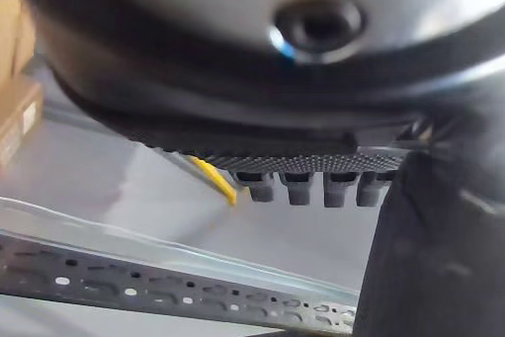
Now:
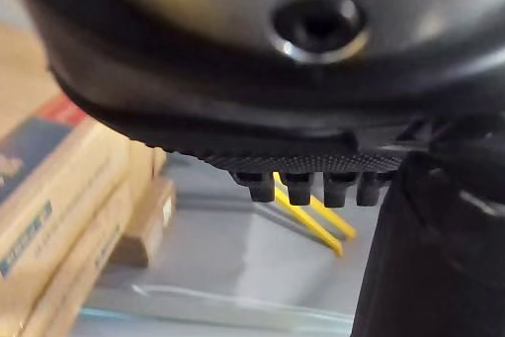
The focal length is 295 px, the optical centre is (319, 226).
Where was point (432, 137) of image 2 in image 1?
on the gripper
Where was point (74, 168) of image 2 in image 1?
out of view
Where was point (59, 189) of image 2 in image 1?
out of view
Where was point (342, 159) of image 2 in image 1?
on the gripper
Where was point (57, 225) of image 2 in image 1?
out of view
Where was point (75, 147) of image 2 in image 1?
out of view
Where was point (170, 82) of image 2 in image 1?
on the gripper
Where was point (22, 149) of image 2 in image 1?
out of view
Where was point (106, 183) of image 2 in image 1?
out of view
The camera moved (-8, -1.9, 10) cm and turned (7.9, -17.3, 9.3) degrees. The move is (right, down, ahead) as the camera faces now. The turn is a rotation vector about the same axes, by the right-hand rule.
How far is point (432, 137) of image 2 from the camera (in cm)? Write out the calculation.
Match in image 1: it moves with the camera, so can't triangulate
Depth by eye ≈ 5.5 cm
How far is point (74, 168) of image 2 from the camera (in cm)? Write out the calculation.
Match in image 1: out of view, so can't triangulate
Depth by eye ≈ 46.9 cm
